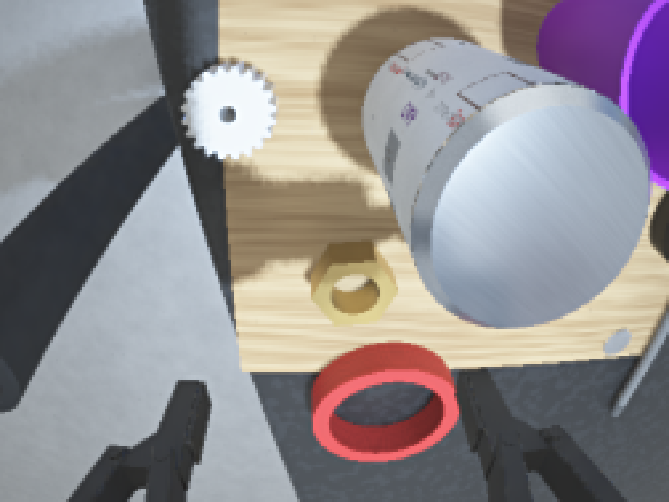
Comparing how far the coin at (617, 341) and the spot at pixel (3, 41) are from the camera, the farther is the spot at pixel (3, 41).
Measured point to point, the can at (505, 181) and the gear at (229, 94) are 0.12 m apart.
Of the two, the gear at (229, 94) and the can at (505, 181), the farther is the gear.
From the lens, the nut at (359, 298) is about 0.25 m away.
